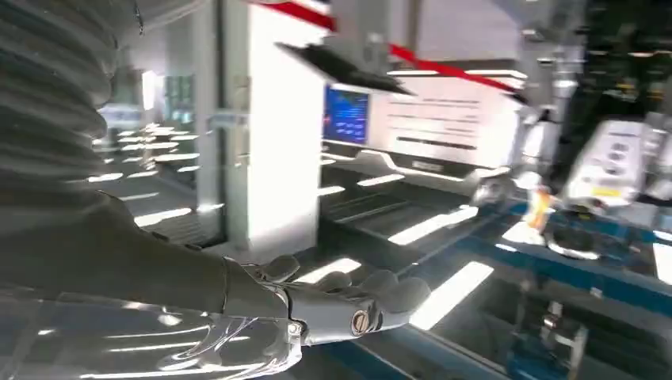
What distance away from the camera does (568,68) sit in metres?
1.491

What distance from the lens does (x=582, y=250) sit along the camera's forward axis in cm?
159.5

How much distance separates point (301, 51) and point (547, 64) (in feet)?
3.774

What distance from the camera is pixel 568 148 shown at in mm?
1534

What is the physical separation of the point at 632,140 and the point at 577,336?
3.084 feet

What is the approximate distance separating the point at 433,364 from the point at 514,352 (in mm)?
587

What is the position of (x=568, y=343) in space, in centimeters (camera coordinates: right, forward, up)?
(111.4, 162.8, -72.8)

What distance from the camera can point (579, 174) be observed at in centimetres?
147.1

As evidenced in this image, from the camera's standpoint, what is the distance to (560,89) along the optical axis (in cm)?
151.7

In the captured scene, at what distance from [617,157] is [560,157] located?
20.4 cm

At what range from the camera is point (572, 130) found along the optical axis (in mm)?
1522

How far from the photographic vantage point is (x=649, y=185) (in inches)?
60.19

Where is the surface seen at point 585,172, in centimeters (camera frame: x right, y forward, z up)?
(107.2, 146.3, 8.4)

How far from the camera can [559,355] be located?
1.650 metres

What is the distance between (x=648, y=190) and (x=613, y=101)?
448mm

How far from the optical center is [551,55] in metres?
1.502

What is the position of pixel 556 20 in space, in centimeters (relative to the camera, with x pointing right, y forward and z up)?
(96.6, 148.7, 75.3)
